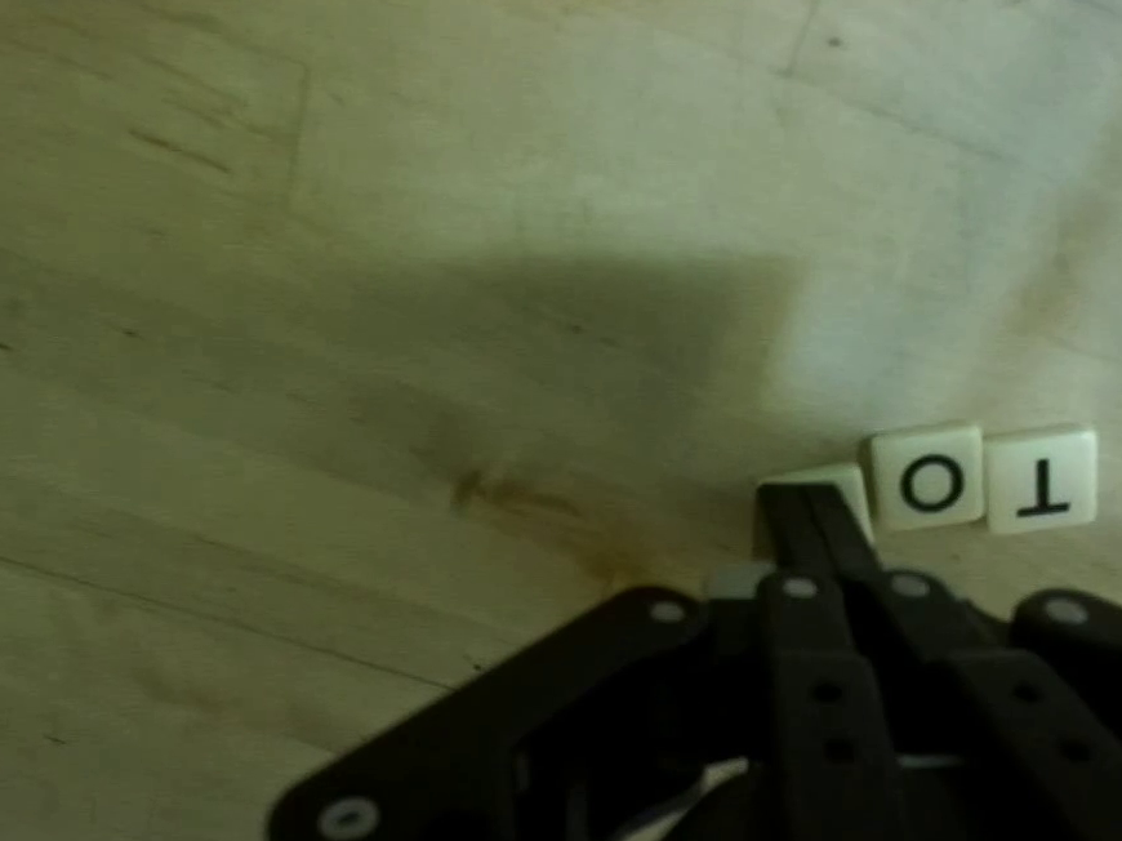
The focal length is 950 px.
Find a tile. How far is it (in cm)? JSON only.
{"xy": [1042, 459], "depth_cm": 16.7}
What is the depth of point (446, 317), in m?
0.163
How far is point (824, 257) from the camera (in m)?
0.154
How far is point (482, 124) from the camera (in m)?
0.148
